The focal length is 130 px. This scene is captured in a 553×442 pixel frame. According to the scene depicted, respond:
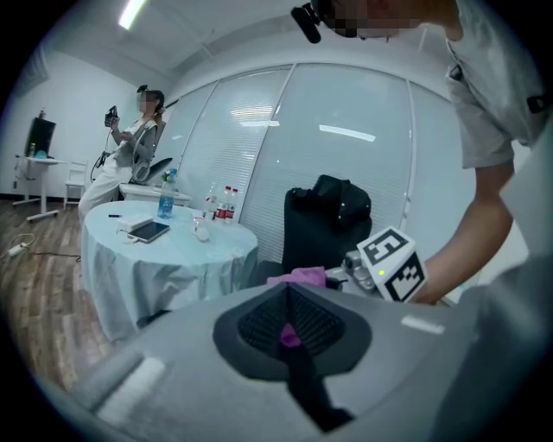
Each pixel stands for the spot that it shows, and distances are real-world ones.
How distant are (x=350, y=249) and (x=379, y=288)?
1.999 ft

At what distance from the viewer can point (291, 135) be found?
91.2 cm

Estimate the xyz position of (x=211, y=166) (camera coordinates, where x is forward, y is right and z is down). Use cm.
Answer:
(114.9, -69.0, -53.3)

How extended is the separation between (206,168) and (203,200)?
33.2 cm

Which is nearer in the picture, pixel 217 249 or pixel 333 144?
pixel 217 249

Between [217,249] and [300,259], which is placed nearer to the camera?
[217,249]

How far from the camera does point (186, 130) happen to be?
1.332m

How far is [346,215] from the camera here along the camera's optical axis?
0.609 m

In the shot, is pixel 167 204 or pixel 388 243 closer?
pixel 388 243

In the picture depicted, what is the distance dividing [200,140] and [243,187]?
2.991 feet

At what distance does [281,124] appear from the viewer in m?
0.939

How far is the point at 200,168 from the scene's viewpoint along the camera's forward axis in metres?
1.197

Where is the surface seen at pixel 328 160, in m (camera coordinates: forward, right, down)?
(0.832, 0.334, -0.417)

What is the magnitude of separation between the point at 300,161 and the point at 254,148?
16.64 inches

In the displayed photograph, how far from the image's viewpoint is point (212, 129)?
117.5 centimetres

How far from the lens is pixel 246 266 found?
0.471m

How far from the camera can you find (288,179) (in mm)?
919

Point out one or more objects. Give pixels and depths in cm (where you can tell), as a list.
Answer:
- cloth (298, 277)
- round table (173, 250): 29.8 cm
- black office chair (327, 215): 65.3 cm
